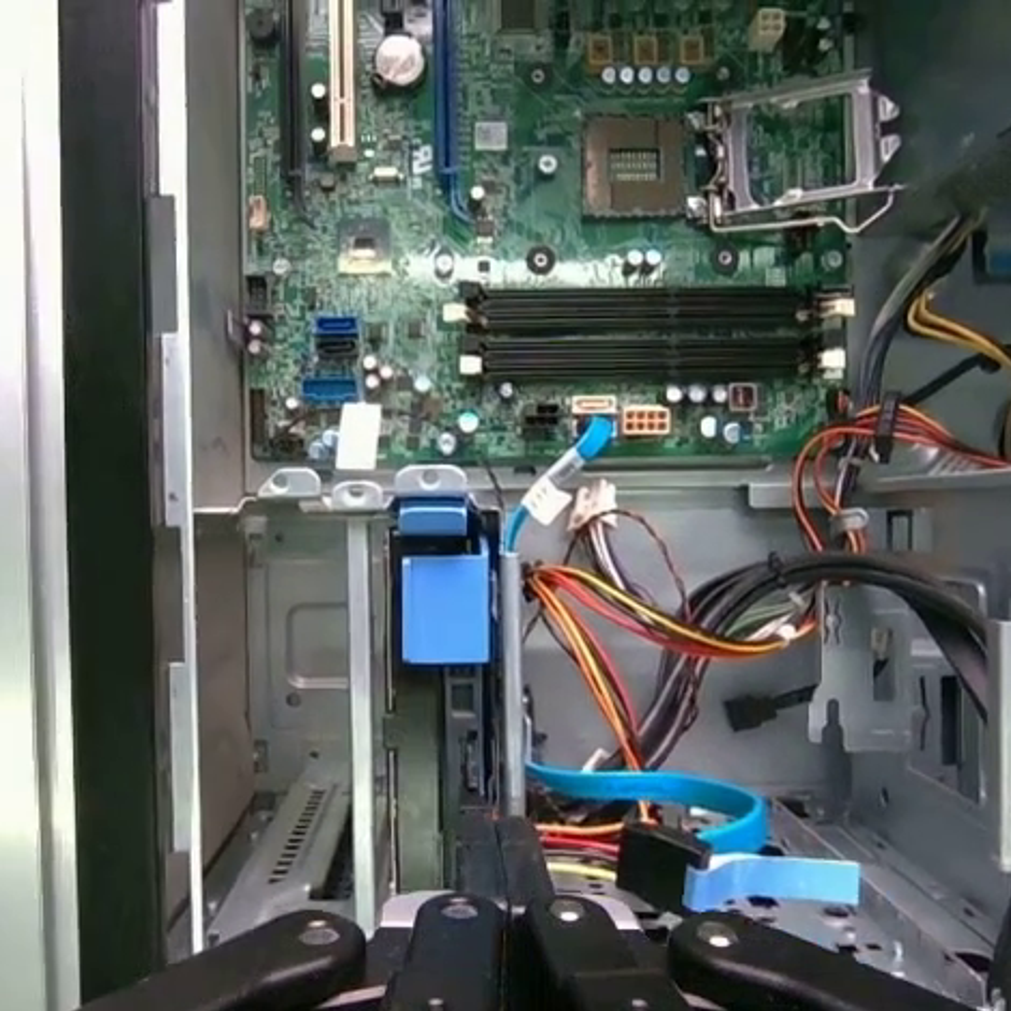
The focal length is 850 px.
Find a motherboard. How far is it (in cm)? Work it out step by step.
Position in the image: (513, 241)
Opposite edges: (248, 233), (846, 233)
Span in pixels = 846 - 248 = 598 px
True span ≈ 24.3 cm
Depth = focal length * true span / span in pixels = 850 * 24.3 / 598 = 34.5 cm
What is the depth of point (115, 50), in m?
0.189
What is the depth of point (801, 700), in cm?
35.6
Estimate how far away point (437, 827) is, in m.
0.212
